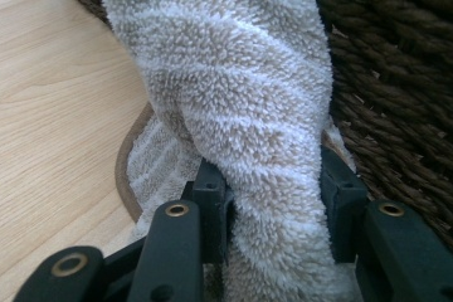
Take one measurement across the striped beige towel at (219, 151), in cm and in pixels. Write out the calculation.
True size ≈ 10.8 cm
Opposite edges: (129, 164), (340, 136)
Size in the image = √((340 − 129)² + (164 − 136)²) = 213 px
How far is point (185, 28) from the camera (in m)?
0.084
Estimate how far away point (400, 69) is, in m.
0.097
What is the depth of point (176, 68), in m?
0.088
